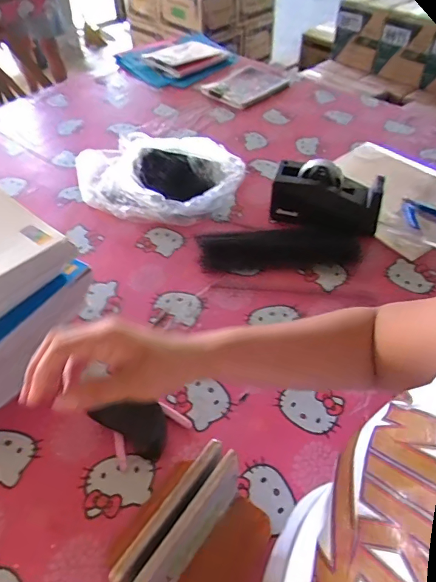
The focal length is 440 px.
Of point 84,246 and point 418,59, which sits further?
point 418,59

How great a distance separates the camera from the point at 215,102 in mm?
1194

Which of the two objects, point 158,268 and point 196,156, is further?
point 196,156

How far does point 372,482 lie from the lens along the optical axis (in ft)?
0.96

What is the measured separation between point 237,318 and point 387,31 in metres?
2.03

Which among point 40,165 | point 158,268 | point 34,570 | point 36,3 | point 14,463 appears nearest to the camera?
point 34,570

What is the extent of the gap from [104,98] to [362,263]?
86.9cm

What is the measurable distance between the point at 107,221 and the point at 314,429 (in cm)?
54.1

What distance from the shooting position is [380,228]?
0.82 m

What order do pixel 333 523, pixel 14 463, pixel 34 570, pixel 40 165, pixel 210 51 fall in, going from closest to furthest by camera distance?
pixel 333 523 → pixel 34 570 → pixel 14 463 → pixel 40 165 → pixel 210 51

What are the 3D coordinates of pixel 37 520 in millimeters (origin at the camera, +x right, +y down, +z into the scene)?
(-209, 266, 505)

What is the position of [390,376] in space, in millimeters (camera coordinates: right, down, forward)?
(162, 81, 409)

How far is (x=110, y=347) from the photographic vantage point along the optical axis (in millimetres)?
315

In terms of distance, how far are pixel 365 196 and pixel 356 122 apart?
38.1 centimetres

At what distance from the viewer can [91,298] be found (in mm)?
728

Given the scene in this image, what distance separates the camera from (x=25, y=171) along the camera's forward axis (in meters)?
1.02

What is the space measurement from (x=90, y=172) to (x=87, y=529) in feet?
2.25

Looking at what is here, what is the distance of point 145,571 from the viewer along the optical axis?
38.4cm

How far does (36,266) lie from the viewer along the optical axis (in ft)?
1.66

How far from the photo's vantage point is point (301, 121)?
110.7cm

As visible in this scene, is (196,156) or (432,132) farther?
(432,132)

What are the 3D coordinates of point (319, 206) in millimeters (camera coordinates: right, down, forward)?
(187, -155, 804)

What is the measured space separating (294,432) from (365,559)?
1.028 ft
